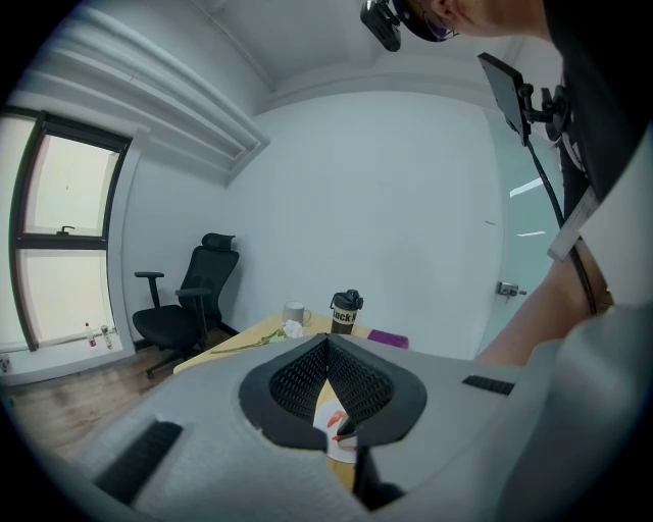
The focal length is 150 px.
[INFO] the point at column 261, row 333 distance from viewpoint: 49.6 cm
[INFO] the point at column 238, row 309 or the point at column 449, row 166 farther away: the point at column 238, row 309
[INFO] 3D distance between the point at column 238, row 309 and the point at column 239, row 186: 126.4 cm
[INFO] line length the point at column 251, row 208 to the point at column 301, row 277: 81.3 cm
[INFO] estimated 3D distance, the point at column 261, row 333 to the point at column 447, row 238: 113.3 cm
